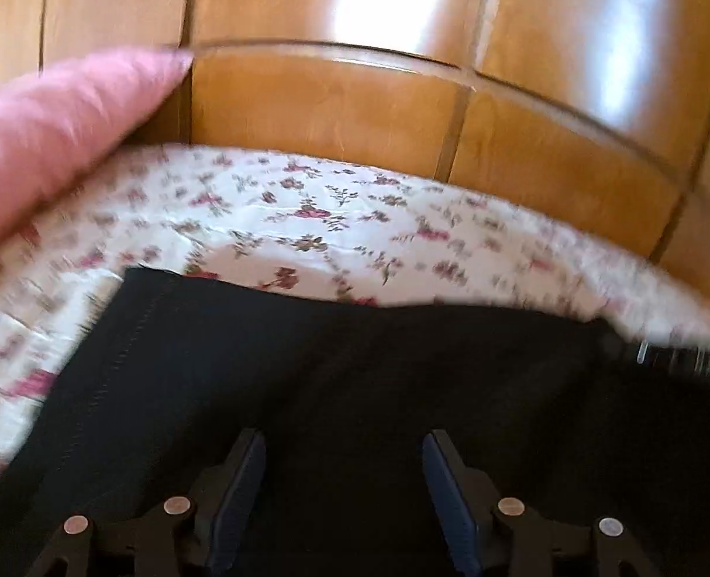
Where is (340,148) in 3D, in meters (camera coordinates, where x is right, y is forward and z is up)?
(-0.018, 0.462, 0.192)

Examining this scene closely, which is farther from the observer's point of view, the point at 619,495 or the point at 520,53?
the point at 520,53

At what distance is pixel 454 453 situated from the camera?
9.0 cm

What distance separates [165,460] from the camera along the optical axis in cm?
9.3

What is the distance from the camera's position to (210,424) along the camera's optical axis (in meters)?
0.107

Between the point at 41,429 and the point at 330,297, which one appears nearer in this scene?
the point at 41,429

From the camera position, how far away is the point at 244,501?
78 mm

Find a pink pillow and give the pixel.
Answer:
(0, 165)

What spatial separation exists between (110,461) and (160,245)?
0.175 m

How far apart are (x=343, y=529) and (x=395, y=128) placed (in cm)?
45.1

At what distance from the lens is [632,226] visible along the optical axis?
1.389 feet

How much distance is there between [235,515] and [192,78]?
55.1cm

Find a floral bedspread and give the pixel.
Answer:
[304,212]

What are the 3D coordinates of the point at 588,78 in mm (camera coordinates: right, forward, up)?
(301, 335, 288)

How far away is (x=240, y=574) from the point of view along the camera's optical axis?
0.074 meters

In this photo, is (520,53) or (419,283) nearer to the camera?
(419,283)

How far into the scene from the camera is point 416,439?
11.8cm

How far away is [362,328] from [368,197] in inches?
8.30

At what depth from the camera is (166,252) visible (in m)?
0.221
